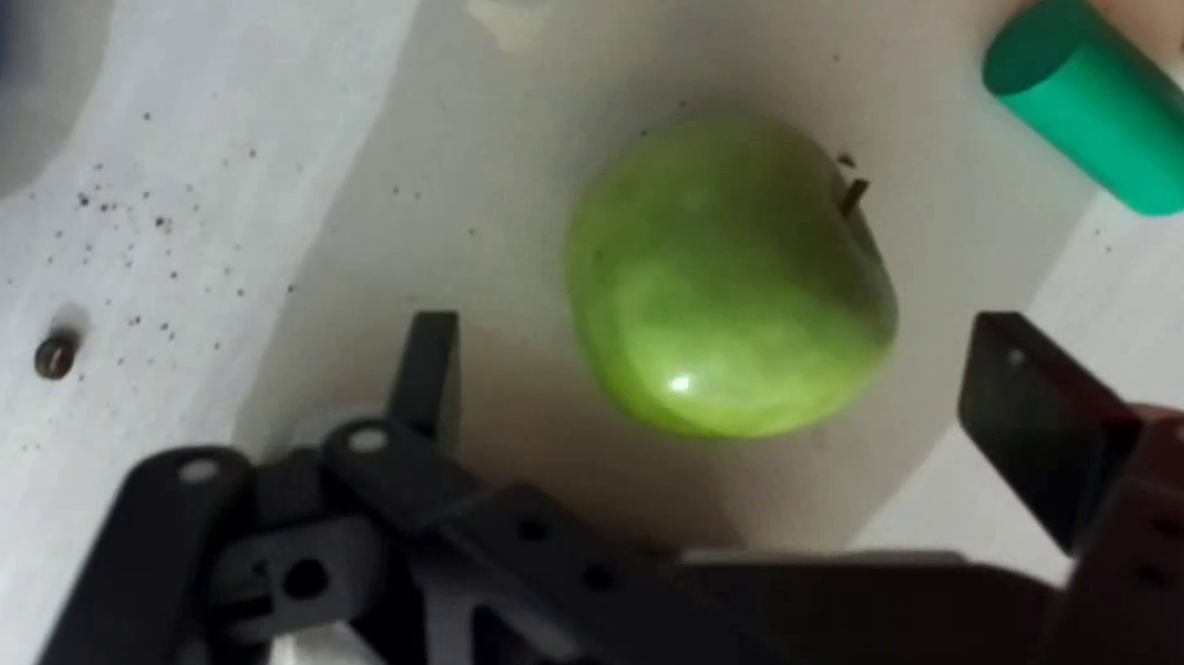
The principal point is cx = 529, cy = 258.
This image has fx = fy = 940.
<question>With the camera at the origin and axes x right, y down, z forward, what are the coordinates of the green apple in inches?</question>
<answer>[1.6, 0.1, 7.5]</answer>
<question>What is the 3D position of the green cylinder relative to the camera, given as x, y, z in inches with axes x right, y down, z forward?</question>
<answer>[5.3, -1.4, 8.7]</answer>
